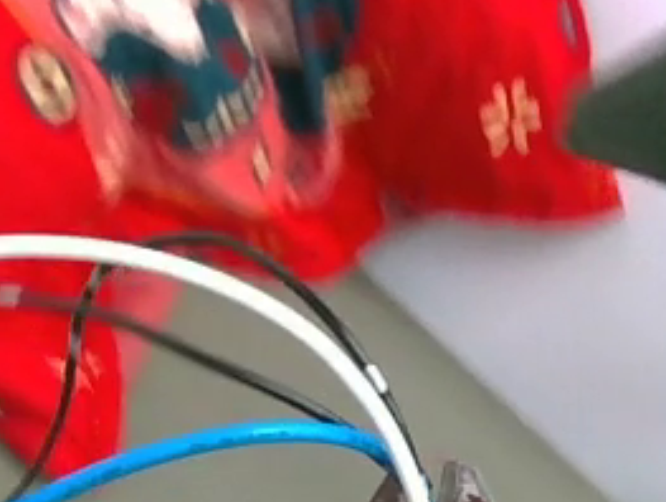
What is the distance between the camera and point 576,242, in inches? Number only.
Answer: 30.1
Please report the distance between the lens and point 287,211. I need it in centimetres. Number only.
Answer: 73.0
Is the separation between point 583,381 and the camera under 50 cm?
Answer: No
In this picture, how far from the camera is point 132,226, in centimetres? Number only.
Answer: 65.7
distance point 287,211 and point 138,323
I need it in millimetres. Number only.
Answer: 160
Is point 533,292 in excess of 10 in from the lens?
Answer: Yes
